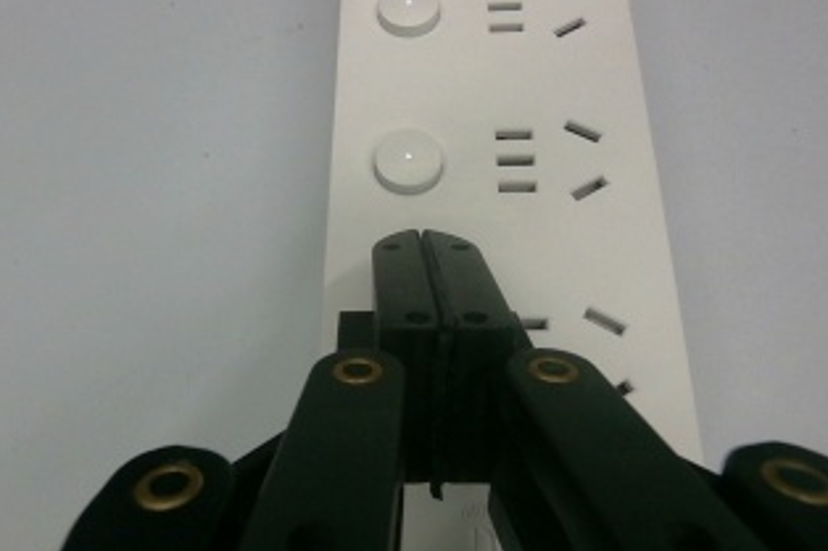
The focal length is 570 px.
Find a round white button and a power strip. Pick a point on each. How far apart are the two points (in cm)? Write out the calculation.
Round white button: at (410, 159), depth ≈ 12.5 cm
Power strip: at (507, 193), depth ≈ 12.2 cm
Difference across the image ≈ 2.2 cm
Depth difference = 12.5 - 12.2 = 0.3 cm
Total distance = √(difference across the image² + depth difference²) = √(2.2² + 0.3²) = 2.2 cm
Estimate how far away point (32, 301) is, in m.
0.157
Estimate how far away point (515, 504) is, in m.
0.077
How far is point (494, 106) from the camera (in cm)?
13.0
